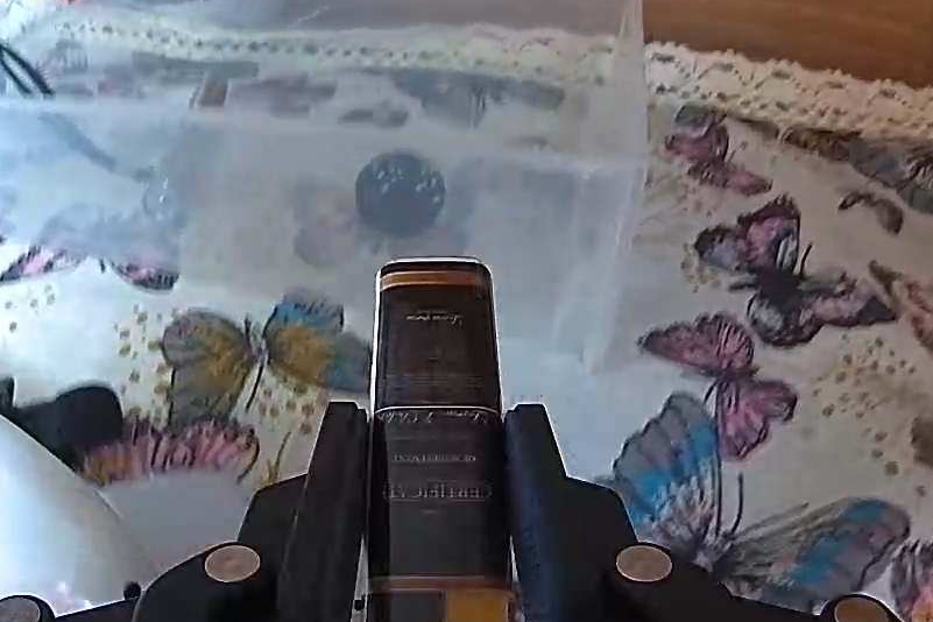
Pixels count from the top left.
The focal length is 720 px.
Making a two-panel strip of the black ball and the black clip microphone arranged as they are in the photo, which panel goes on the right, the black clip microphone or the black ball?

the black ball

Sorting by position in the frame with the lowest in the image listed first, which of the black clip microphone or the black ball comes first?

the black clip microphone

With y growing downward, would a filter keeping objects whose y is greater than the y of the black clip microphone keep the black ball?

no

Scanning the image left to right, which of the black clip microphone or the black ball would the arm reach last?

the black ball

